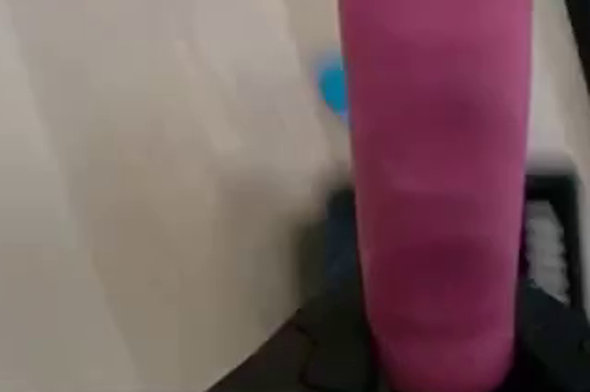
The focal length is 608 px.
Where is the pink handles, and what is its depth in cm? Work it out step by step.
Position in the image: (432, 335)
Edge pixels: (351, 117), (527, 117)
Span in pixels = 527 − 351 = 176 px
Physical span ≈ 1.8 cm
Distance = focal length × physical span ÷ span in pixels = 608 × 1.8 ÷ 176 = 6.2 cm
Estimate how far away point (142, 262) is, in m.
0.204
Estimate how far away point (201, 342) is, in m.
0.212
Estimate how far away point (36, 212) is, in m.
0.188
